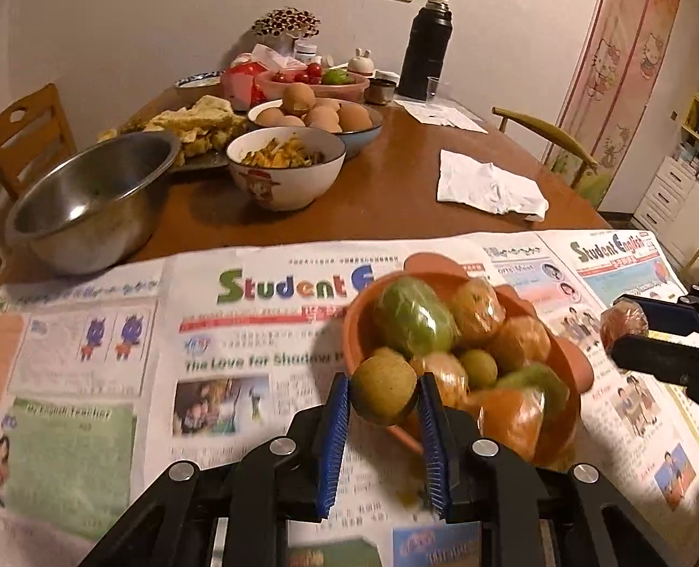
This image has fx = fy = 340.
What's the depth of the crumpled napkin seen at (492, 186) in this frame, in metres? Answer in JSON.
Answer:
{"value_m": 0.405}
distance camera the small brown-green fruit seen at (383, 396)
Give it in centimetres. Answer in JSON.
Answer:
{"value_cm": 10.8}
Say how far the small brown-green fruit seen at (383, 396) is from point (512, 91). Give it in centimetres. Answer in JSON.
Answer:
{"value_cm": 156.4}
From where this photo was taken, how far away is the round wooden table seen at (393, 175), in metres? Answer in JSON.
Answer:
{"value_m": 0.399}
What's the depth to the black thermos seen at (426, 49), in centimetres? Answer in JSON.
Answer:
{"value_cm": 66.5}
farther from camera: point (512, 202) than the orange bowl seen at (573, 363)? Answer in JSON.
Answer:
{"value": true}
